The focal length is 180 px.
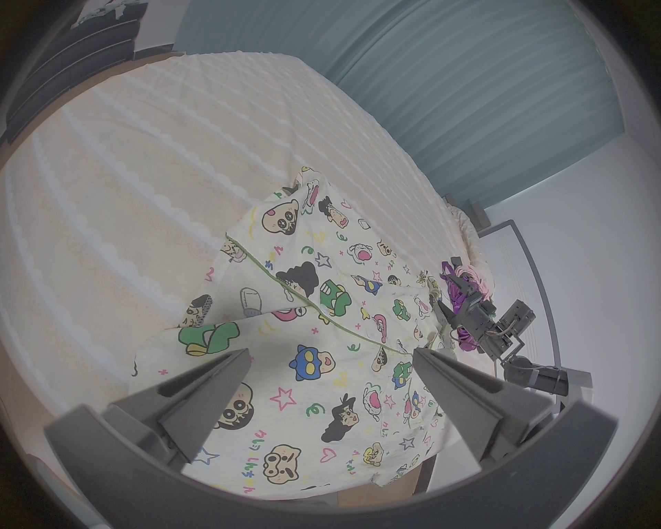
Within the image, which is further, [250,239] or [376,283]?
[376,283]

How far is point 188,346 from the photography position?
107mm

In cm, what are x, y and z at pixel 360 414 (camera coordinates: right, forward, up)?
(4.1, 18.9, -19.7)

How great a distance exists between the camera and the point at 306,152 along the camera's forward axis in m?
0.32

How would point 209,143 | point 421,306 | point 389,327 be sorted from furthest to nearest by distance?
point 421,306, point 389,327, point 209,143

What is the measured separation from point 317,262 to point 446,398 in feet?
0.67

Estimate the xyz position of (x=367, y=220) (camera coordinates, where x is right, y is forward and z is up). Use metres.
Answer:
(0.078, 0.361, 0.090)

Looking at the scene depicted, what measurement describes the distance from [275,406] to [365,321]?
0.16 metres

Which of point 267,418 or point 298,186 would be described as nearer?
point 267,418

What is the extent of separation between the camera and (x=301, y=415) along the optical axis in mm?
148

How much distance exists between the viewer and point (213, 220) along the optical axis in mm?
176

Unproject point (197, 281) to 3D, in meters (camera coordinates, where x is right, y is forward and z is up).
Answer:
(-0.126, 0.146, -0.017)

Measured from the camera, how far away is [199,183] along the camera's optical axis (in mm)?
176

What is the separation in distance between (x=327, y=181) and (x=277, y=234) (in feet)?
0.55

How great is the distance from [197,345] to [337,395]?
16.1cm

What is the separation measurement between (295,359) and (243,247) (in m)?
0.13

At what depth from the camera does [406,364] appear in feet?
0.90

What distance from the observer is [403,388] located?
25.5 cm

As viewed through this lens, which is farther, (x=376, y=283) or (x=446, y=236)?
(x=446, y=236)

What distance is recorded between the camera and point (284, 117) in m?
0.32

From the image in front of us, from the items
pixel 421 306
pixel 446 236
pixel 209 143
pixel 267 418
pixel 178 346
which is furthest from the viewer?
pixel 446 236

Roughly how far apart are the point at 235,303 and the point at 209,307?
25 millimetres

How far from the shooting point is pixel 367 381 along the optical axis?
215 millimetres
